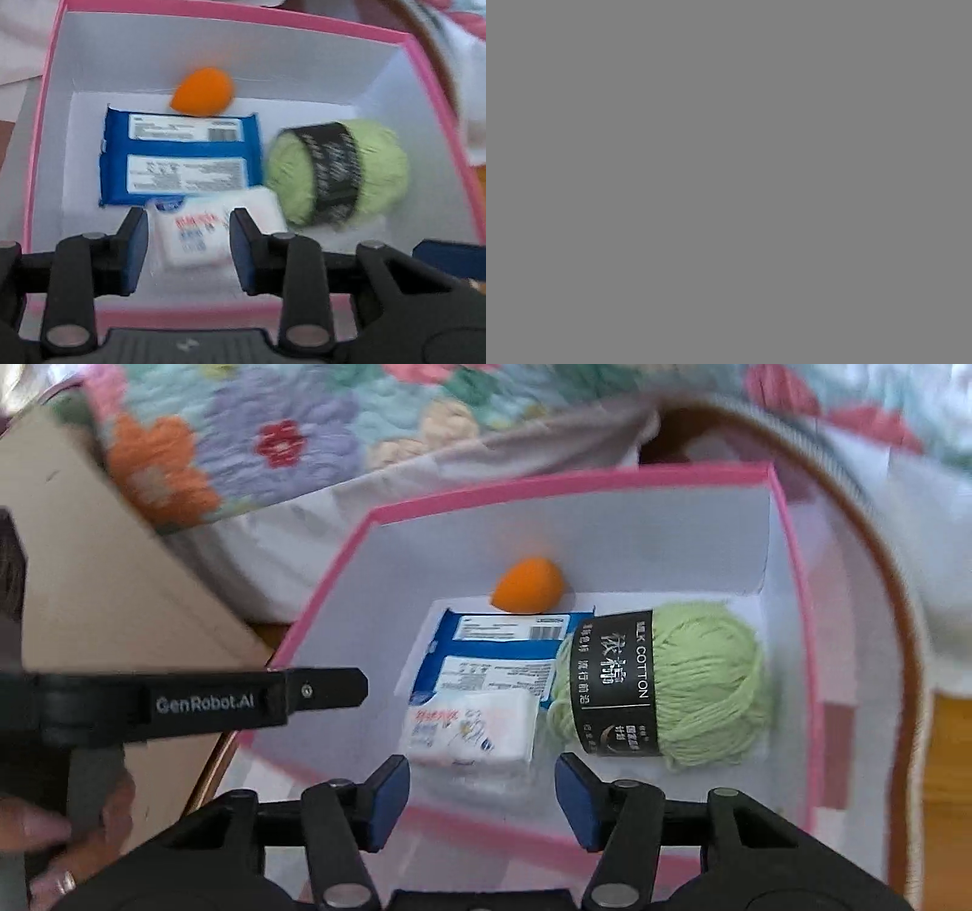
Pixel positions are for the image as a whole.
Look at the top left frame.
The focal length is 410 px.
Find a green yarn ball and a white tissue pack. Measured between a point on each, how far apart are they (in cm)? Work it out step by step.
Green yarn ball: pixel (340, 173), depth ≈ 26.0 cm
White tissue pack: pixel (209, 227), depth ≈ 23.8 cm
Difference in the image plane ≈ 9.4 cm
Depth difference = 26.0 − 23.8 = 2.2 cm
Total distance = √(difference in the image plane² + depth difference²) = √(9.4² + 2.2²) = 9.7 cm
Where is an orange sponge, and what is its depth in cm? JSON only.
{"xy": [202, 90], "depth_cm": 31.0}
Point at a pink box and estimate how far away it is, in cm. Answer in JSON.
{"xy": [446, 114], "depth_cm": 26.1}
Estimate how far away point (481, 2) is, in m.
0.26
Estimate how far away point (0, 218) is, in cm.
26.7
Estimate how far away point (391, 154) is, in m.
0.27
